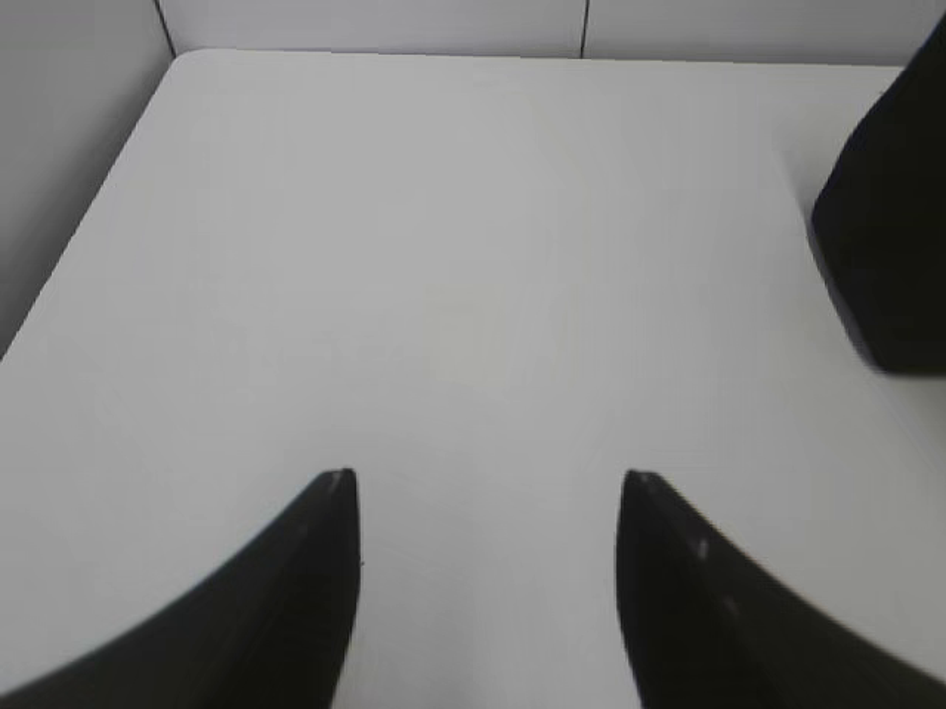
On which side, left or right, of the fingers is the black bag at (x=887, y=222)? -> right
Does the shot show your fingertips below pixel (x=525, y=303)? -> yes
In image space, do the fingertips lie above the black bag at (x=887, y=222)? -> no
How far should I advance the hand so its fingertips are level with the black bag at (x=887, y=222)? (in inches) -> 12.0 inches
